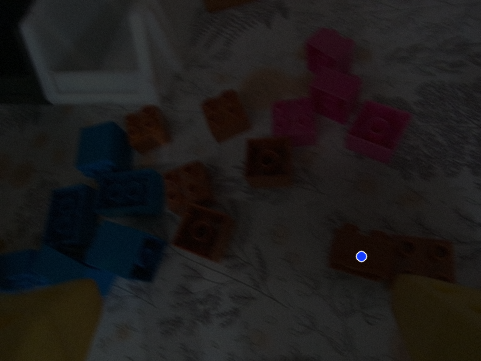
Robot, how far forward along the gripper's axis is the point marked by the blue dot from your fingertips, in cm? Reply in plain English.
To be level with the point marked by the blue dot, the gripper must still advance 5.6 centimeters.

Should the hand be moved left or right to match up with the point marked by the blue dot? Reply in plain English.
Measured against the claw, the point marked by the blue dot lies right.

